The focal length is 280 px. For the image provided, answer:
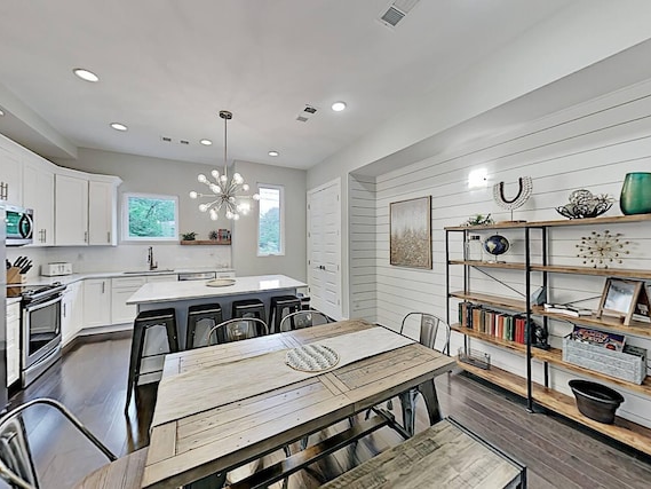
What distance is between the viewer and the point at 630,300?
1.99 meters

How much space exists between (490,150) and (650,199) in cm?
142

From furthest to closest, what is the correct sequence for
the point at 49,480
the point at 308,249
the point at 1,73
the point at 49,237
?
the point at 308,249, the point at 49,237, the point at 1,73, the point at 49,480

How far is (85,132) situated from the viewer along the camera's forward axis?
13.2ft

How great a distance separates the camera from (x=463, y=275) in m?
3.30

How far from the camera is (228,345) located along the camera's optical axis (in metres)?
1.95

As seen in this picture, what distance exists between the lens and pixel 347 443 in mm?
1609

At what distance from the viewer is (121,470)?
49.8 inches

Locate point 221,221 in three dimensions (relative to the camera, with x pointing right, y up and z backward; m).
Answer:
(-2.16, 0.47, -5.77)

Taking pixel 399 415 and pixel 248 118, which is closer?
pixel 399 415

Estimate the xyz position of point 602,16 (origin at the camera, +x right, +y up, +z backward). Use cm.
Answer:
(172, 142, -176)

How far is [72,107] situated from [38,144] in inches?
49.6

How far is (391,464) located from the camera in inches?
49.2

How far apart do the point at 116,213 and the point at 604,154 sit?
638cm

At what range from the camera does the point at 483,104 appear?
2.44 m

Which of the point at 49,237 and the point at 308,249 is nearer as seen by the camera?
the point at 49,237

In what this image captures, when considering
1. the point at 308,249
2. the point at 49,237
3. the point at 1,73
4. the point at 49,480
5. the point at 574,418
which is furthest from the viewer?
the point at 308,249

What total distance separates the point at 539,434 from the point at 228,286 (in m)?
3.16

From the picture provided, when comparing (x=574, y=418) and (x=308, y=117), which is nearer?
(x=574, y=418)

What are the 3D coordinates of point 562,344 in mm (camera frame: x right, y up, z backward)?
(2045, -860, -2435)

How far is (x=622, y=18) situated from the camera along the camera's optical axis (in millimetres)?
1683

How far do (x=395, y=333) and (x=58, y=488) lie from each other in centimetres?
234

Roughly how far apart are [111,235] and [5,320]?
8.50 ft
